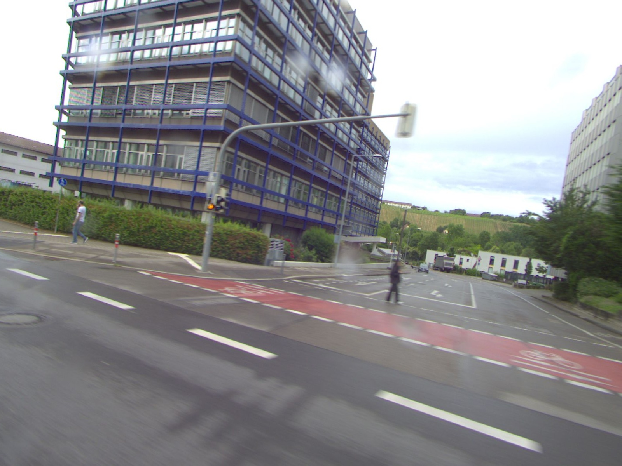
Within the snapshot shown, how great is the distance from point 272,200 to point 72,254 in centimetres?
1768

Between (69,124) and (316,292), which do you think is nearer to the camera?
(316,292)

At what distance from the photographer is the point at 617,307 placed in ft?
66.5

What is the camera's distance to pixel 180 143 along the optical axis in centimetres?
2386

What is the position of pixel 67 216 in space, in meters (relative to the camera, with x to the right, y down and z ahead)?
(-13.16, -0.89, 20.04)

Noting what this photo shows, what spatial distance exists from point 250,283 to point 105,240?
34.7 feet

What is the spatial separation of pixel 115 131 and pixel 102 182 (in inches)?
150

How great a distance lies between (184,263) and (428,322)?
30.5ft

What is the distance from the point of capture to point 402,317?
1091 cm

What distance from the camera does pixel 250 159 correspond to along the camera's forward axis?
2546 centimetres

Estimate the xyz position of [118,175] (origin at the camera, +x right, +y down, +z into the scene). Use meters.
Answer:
(-13.60, -3.89, 26.43)

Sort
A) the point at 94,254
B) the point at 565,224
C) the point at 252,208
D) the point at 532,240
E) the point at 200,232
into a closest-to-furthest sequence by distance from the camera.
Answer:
the point at 94,254 < the point at 200,232 < the point at 252,208 < the point at 565,224 < the point at 532,240

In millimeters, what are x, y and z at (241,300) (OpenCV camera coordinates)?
(-1716, 1610, 9318)

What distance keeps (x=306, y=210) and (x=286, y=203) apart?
363cm

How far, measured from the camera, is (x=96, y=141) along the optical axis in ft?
90.0

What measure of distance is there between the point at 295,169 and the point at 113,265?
834 inches

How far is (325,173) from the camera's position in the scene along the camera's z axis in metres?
37.0

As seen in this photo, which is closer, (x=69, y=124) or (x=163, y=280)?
(x=163, y=280)

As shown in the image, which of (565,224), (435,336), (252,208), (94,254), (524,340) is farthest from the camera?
(565,224)

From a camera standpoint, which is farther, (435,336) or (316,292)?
(316,292)

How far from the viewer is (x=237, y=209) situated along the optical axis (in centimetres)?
2519

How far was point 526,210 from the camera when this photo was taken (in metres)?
34.7

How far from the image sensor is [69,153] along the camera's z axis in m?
29.6
